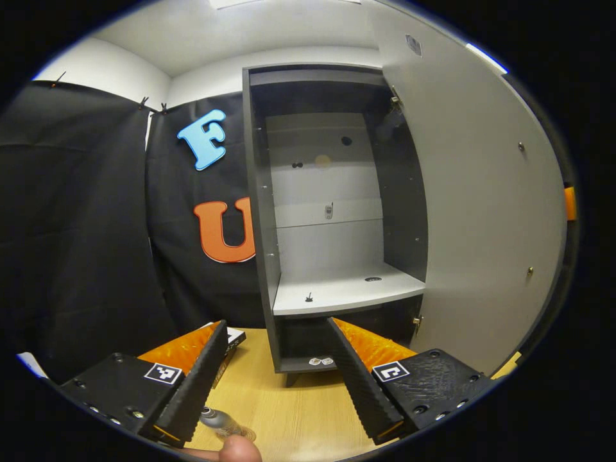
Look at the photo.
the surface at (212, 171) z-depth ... 792 millimeters
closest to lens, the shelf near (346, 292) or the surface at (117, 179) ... the shelf near (346, 292)
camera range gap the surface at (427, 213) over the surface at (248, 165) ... 58 millimeters
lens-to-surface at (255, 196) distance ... 330 millimeters
